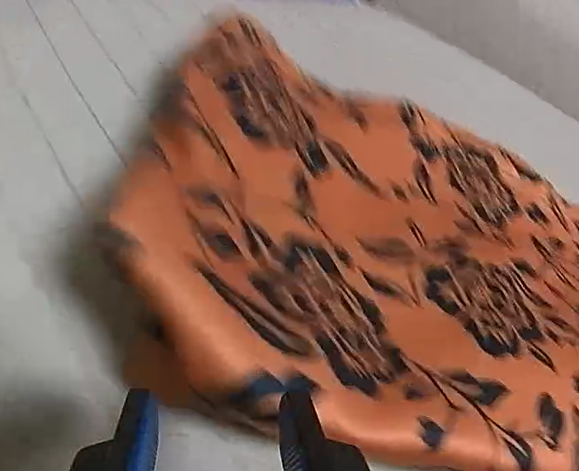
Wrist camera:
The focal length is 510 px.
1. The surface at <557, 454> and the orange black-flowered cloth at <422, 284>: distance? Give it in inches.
approx. 4.1 inches
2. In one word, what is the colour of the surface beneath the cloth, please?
Grey
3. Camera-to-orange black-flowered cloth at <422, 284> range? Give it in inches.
approx. 9.2 inches
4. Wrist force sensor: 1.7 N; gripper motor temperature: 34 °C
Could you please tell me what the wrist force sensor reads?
It reads 1.7 N.
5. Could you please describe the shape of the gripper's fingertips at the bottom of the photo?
They are narrow and taper towards the top.
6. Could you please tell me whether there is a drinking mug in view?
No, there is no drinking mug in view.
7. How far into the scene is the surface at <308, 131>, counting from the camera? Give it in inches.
approx. 10.8 inches
